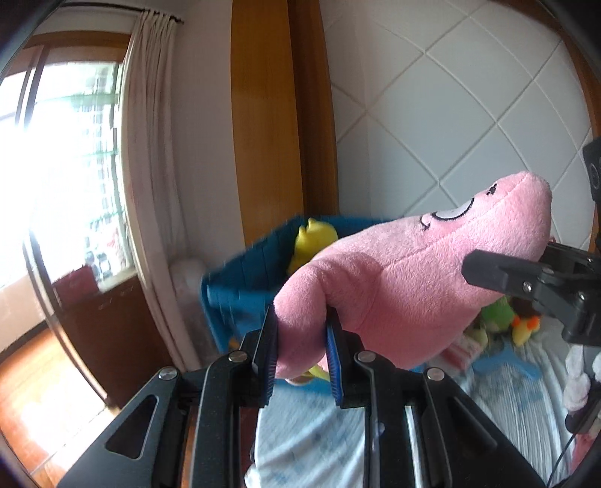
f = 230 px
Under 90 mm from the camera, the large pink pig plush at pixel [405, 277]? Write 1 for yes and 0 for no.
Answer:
0
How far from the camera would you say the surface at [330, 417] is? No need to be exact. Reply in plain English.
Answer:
The photo places the surface at [330, 417] at a depth of 409 mm.
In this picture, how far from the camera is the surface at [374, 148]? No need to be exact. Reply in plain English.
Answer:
From the lens, the surface at [374, 148] is about 845 mm away.
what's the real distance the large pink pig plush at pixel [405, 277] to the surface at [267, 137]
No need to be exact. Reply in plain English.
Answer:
The estimated distance from the surface at [267, 137] to the large pink pig plush at pixel [405, 277] is 873 mm.
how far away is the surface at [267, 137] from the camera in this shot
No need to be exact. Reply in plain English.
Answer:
Relative to the camera, the surface at [267, 137] sits at a depth of 828 mm.
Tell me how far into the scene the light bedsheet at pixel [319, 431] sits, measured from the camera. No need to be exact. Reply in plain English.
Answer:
From the viewpoint of this photo, the light bedsheet at pixel [319, 431] is 376 mm away.
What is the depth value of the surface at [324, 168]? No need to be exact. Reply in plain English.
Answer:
The camera sees the surface at [324, 168] at a depth of 851 mm.
